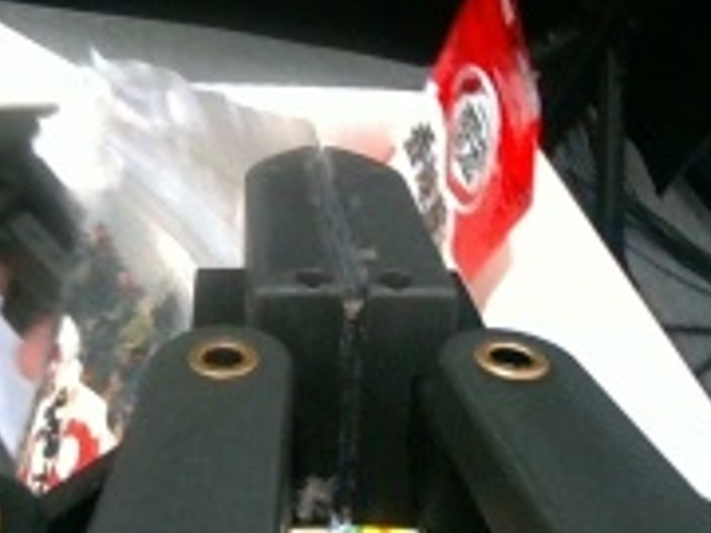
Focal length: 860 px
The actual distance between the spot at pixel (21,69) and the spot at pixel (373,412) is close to 219mm.
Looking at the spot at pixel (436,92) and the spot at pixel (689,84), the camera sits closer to the spot at pixel (436,92).
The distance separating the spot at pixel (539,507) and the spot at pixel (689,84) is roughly 1766mm.
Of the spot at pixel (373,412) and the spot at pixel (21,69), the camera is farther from the spot at pixel (21,69).
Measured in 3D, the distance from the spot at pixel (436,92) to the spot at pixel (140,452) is 469mm.
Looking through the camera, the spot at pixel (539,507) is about 60mm away.
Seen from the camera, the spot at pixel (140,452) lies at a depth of 62mm.
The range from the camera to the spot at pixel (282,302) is 80mm.
